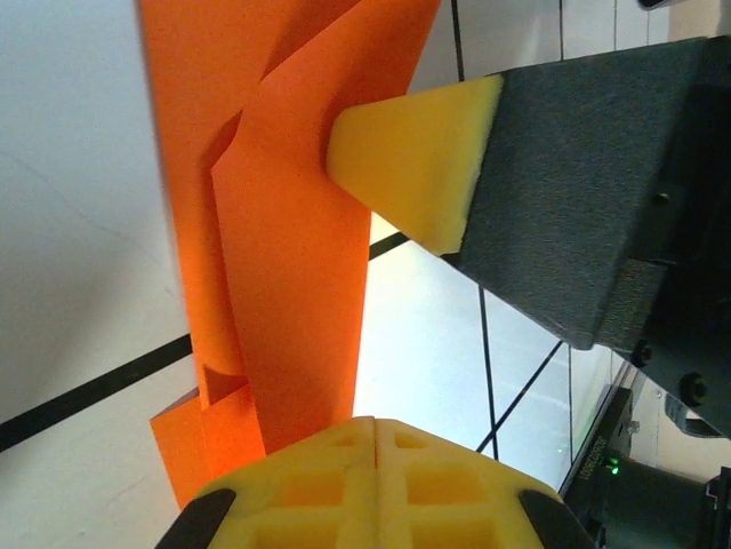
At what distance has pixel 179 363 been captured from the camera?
3.28 inches

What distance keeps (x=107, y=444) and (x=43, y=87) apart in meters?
0.056

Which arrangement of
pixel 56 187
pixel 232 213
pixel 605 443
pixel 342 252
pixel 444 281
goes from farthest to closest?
pixel 605 443
pixel 444 281
pixel 342 252
pixel 232 213
pixel 56 187

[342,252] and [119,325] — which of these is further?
[342,252]

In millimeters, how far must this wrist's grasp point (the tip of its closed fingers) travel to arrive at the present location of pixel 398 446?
16

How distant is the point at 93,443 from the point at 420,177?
0.072m

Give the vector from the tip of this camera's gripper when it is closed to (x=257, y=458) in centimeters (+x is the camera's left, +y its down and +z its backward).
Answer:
(2.5, 0.5, -0.5)

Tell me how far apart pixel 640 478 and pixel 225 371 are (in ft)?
1.045

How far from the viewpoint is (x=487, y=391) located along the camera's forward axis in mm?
185

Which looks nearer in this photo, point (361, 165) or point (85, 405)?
point (85, 405)

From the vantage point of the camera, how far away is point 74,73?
66 mm

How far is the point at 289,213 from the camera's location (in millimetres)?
97

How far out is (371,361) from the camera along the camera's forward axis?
12.6 centimetres

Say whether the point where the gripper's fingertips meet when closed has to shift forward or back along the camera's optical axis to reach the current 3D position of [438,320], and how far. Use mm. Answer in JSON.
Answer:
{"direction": "forward", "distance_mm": 57}

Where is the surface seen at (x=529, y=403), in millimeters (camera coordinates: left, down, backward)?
(-82, 62, -223)

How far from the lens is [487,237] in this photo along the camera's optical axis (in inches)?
3.24

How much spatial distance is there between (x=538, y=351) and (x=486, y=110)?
176 millimetres

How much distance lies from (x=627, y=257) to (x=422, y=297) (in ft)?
0.219

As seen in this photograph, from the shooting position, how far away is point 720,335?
8.0 centimetres

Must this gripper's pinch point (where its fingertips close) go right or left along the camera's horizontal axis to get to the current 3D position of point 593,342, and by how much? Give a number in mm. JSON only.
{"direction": "right", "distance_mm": 44}

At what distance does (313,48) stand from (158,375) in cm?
7.3

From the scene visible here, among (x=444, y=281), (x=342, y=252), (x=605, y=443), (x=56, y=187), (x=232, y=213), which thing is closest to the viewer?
(x=56, y=187)

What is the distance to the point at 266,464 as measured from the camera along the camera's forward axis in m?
0.071

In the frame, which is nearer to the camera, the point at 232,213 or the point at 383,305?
the point at 232,213

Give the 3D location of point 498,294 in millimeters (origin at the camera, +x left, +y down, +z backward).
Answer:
(-26, 3, -86)

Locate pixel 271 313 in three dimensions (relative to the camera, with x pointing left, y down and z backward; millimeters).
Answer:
(20, 8, -96)

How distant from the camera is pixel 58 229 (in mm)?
67
